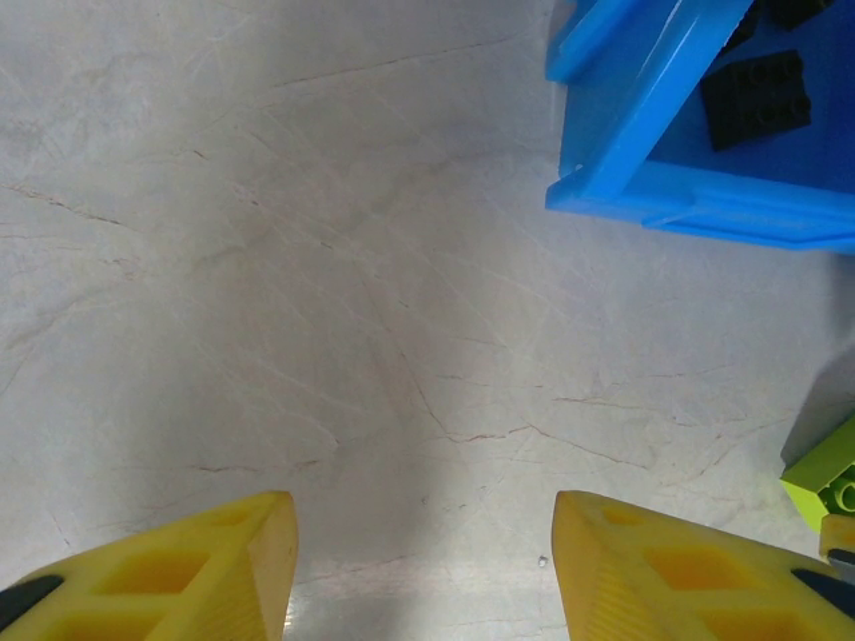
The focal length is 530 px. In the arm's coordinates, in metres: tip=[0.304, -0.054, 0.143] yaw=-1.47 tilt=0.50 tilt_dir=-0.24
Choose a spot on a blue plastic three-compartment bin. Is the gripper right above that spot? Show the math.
Blue plastic three-compartment bin: pixel (695, 200)
Going straight down, the gripper lands at: (368, 412)
Offset right in the picture ≈ 0.106 m
Offset up in the picture ≈ 0.076 m
Picture right, in the arm's axes = (cos(yaw), sin(yaw)) = (cos(-1.47), sin(-1.47)) = (0.101, -0.995)
Picture up, in the arm's axes = (-sin(yaw), cos(yaw)) = (0.995, 0.101)
Move = offset right × picture right + offset up × picture up = 0.106 × (0.101, -0.995) + 0.076 × (0.995, 0.101) = (0.086, -0.098) m
Goal = tip + move = (0.304, -0.054) + (0.086, -0.098) = (0.390, -0.152) m
Length of the move = √(0.086² + (-0.098)²) = 0.130 m
Lined up (within 0.02 m)? 0.130 ≥ 0.02, so no
